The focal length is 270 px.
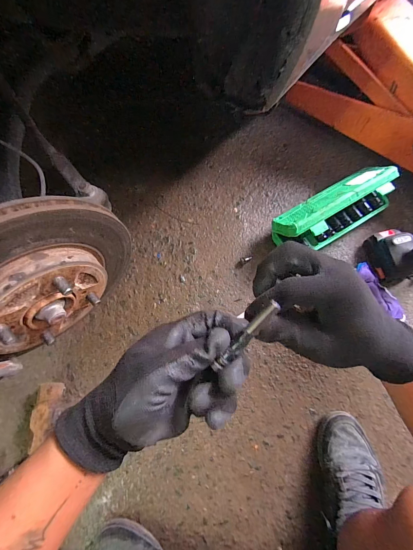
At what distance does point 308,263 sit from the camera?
0.730ft

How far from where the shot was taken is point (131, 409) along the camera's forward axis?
18.6 centimetres

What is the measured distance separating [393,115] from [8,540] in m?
0.875

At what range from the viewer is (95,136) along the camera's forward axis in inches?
24.11

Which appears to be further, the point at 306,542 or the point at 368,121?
the point at 368,121

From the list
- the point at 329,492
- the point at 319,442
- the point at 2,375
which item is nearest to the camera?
the point at 2,375

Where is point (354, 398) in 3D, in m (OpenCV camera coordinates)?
(0.307, 0.256, 0.562)

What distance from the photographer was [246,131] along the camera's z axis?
744 mm

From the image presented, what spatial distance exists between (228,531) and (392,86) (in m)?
0.950

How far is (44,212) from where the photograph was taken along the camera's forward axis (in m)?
0.240

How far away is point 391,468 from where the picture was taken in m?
0.529

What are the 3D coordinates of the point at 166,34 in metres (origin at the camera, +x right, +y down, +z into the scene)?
(-0.083, -0.499, 0.564)

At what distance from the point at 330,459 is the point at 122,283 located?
55.1 centimetres

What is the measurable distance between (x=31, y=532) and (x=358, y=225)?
2.359 ft

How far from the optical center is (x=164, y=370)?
0.190 meters

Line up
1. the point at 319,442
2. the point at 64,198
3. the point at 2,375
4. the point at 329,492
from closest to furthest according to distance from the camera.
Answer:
1. the point at 64,198
2. the point at 2,375
3. the point at 329,492
4. the point at 319,442

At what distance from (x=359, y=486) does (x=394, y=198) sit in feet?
2.092

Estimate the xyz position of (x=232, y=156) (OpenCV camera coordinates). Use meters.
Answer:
(0.068, -0.316, 0.723)

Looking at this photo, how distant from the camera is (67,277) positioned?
291 millimetres

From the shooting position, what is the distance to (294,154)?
72.7 centimetres

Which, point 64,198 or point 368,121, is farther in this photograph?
point 368,121

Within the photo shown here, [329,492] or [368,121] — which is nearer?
[329,492]

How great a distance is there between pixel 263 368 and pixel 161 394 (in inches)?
17.32
